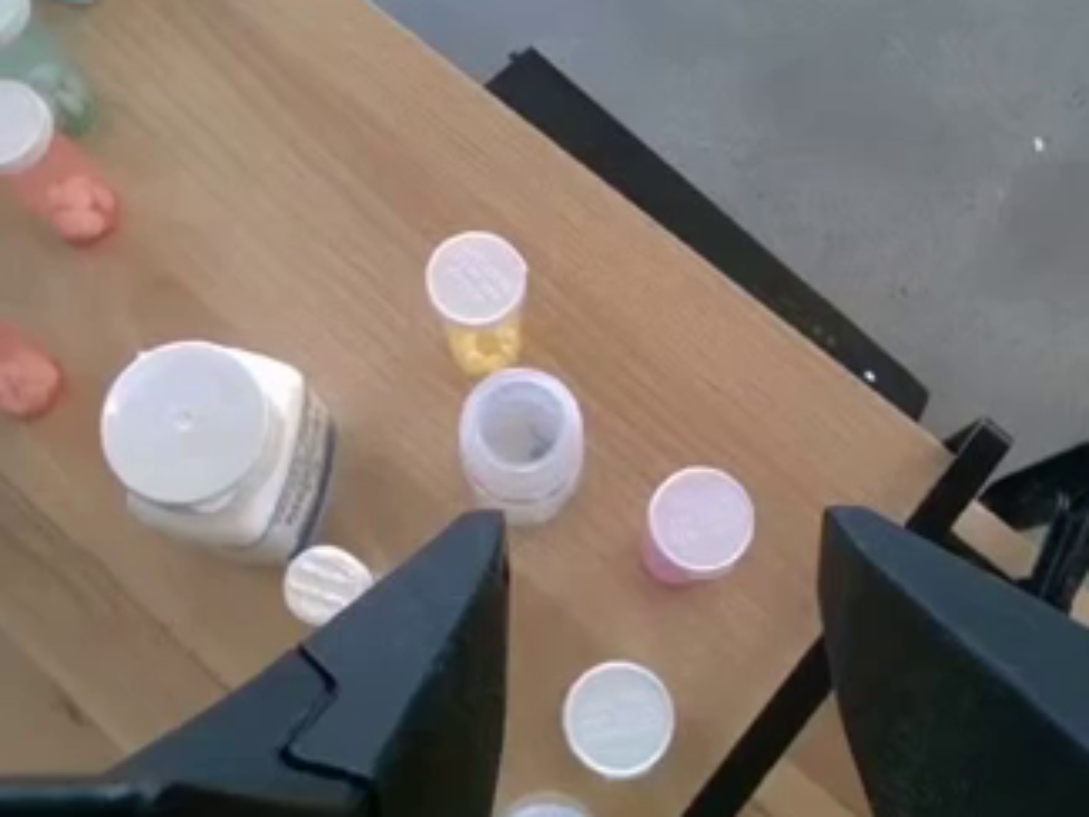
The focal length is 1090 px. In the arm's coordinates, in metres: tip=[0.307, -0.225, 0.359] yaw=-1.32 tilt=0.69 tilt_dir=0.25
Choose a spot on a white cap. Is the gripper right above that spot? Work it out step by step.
White cap: pixel (618, 704)
Spot straight below the gripper: (616, 673)
Gap right in the image ~ 0.000 m
Gap up in the image ~ -0.008 m
Image right, in the arm's axes = (cos(yaw), sin(yaw)) = (cos(-1.32), sin(-1.32)) = (0.248, -0.969)
Image up, in the arm's axes = (-sin(yaw), cos(yaw)) = (0.969, 0.248)
Move = gap right * image right + gap up * image up = 0.000 * (0.248, -0.969) + (-0.008) * (0.969, 0.248) = (-0.008, -0.002) m
Goal = tip + move = (0.307, -0.225) + (-0.008, -0.002) = (0.299, -0.227) m
Distance to move = sqrt((-0.008)**2 + (-0.002)**2) = 0.008 m
Lined up (within 0.02 m)? 0.008 < 0.02, so yes
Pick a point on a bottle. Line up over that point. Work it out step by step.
Bottle: pixel (216, 426)
Spot straight below the gripper: (616, 673)
Gap right in the image ~ -0.096 m
Gap up in the image ~ 0.050 m
Image right, in the arm's axes = (cos(yaw), sin(yaw)) = (cos(-1.32), sin(-1.32)) = (0.248, -0.969)
Image up, in the arm's axes = (-sin(yaw), cos(yaw)) = (0.969, 0.248)
Move = gap right * image right + gap up * image up = -0.096 * (0.248, -0.969) + 0.050 * (0.969, 0.248) = (0.025, 0.105) m
Goal = tip + move = (0.307, -0.225) + (0.025, 0.105) = (0.332, -0.120) m
Distance to move = sqrt(0.025**2 + 0.105**2) = 0.108 m
Lined up before the move (within 0.02 m)? 0.108 >= 0.02, so no
